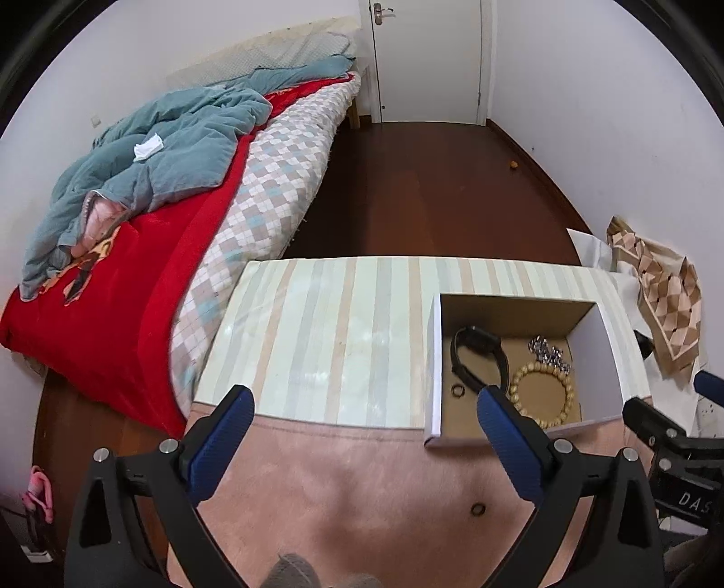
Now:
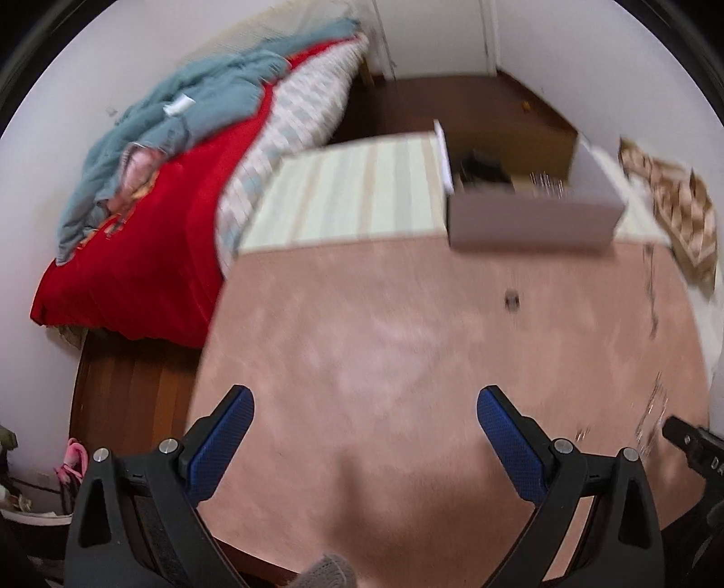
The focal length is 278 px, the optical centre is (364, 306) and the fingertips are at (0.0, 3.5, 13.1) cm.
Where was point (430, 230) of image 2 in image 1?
[405, 429]
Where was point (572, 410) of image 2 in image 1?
out of view
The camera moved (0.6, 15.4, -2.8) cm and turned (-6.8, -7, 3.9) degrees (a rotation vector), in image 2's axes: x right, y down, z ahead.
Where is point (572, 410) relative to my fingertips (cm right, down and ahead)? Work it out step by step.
In image 1: out of view, so can't triangulate
Estimated depth ≈ 16.1 cm
Right of the camera ≈ 16.3 cm
Down from the camera ≈ 8.1 cm
Offset = (right, down, depth) - fingertips = (16.3, 8.1, 16.1) - (0.0, 3.5, 13.1) = (16.3, 4.6, 3.0) cm
If I closed now, would that point be between the fingertips? no
